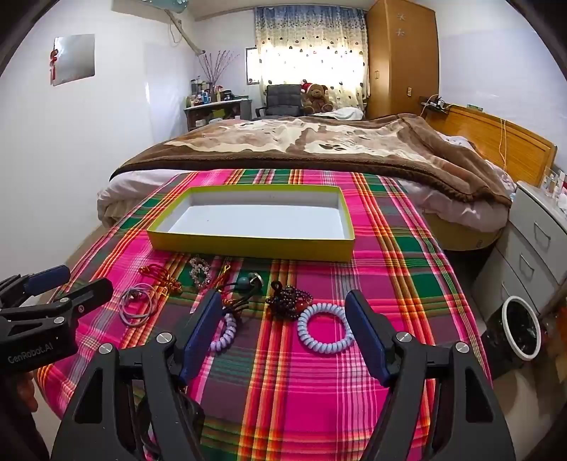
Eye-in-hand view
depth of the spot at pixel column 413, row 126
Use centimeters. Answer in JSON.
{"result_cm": 124.1}
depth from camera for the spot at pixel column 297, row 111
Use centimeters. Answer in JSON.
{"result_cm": 215.3}
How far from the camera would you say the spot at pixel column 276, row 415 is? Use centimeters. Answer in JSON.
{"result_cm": 12.3}
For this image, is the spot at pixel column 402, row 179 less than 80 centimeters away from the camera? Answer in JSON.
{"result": true}
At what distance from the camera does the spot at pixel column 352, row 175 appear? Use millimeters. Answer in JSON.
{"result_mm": 465}
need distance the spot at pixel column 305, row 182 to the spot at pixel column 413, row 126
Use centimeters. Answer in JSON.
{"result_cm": 141.3}
